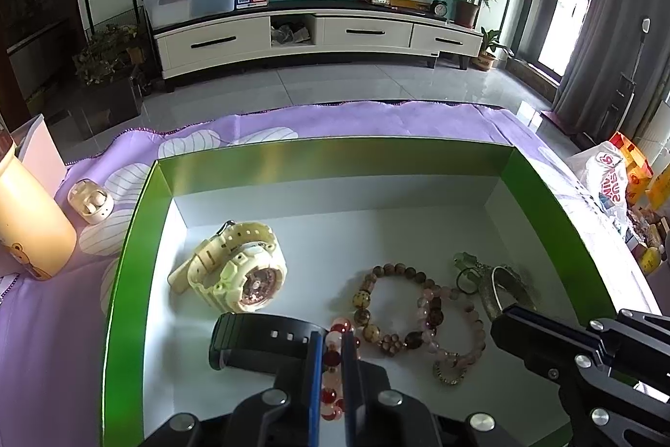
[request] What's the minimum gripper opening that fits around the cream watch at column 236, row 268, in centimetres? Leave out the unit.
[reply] 5.9
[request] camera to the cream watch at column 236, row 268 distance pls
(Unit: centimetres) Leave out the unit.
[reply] 16.0
